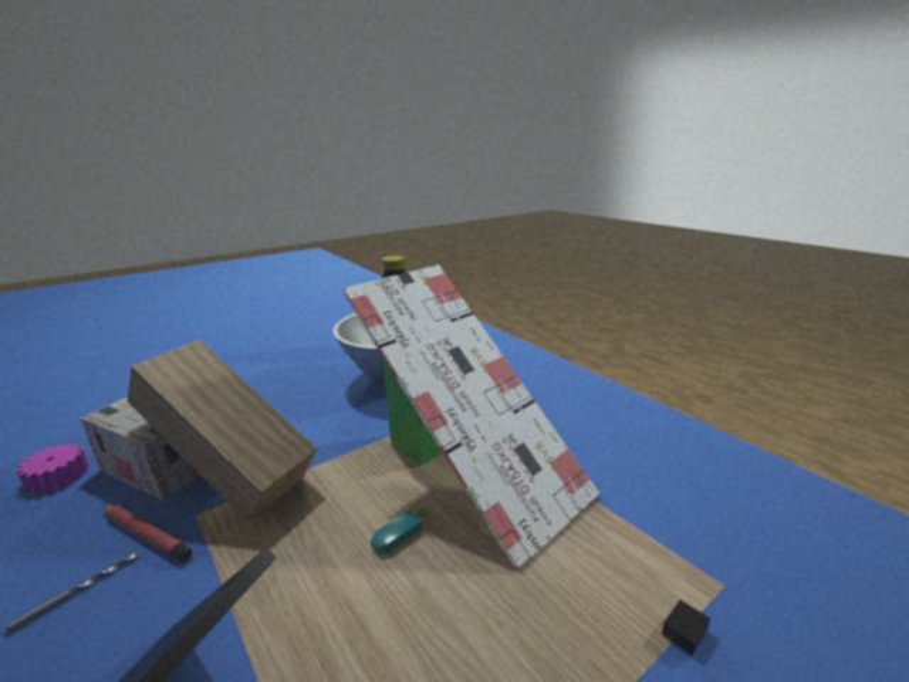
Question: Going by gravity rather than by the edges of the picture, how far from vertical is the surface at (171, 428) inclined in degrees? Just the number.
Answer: 0

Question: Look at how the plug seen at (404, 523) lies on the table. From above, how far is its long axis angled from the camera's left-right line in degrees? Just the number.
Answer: 44

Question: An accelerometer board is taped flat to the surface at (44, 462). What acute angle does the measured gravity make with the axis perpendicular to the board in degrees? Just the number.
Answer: 2

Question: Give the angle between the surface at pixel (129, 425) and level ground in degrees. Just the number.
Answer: 0

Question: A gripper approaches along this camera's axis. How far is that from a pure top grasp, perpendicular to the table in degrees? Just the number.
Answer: 68

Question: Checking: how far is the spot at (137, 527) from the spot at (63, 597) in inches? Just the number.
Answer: 2.4

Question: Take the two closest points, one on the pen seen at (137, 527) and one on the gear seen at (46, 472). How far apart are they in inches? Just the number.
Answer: 2.6

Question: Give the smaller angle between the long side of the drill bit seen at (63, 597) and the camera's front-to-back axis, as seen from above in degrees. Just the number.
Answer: 38

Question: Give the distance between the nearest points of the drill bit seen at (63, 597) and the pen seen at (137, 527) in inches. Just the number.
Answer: 0.4

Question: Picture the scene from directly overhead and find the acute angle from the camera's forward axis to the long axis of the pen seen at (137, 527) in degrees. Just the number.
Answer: 60

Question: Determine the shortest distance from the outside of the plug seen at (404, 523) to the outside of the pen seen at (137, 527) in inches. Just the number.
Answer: 5.2

